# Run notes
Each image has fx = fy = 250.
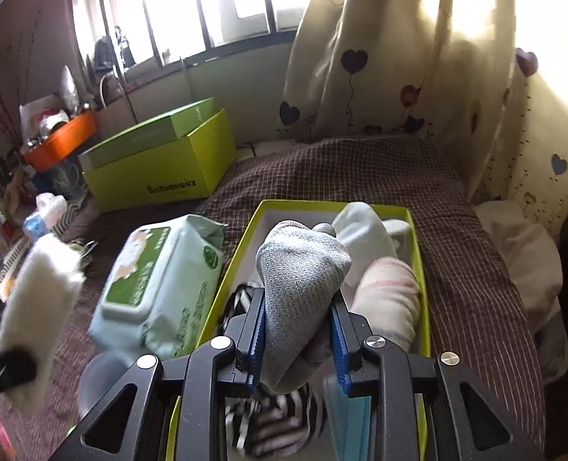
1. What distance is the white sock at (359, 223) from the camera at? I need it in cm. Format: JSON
{"estimate_cm": 19.5}
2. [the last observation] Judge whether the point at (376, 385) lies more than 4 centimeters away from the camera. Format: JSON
{"estimate": true}
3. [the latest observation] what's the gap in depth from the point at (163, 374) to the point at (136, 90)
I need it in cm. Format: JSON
{"estimate_cm": 40.1}
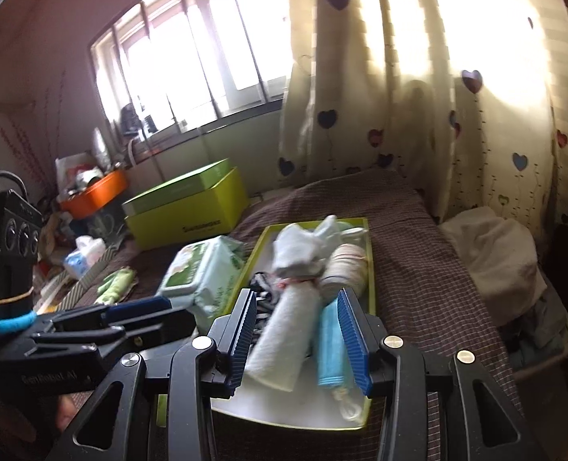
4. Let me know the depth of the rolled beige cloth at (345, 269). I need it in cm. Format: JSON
{"estimate_cm": 24.5}
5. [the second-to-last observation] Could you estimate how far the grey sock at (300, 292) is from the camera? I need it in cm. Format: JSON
{"estimate_cm": 10.2}
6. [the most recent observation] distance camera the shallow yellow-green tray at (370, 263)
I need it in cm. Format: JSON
{"estimate_cm": 26.7}
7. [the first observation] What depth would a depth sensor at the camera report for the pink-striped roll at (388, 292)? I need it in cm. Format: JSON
{"estimate_cm": 14.6}
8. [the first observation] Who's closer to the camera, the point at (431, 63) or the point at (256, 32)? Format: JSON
{"estimate": "point at (431, 63)"}
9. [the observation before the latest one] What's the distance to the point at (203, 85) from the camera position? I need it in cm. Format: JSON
{"estimate_cm": 44.6}
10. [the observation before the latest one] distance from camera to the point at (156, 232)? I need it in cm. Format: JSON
{"estimate_cm": 20.4}
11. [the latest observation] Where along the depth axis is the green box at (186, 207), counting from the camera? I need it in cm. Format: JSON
{"estimate_cm": 47.1}
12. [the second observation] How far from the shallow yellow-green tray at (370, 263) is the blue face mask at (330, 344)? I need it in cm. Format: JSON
{"estimate_cm": 11.4}
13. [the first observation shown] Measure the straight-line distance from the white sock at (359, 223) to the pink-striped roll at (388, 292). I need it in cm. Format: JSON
{"estimate_cm": 6.7}
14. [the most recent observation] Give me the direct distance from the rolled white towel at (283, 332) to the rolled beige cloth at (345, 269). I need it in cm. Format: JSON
{"estimate_cm": 8.9}
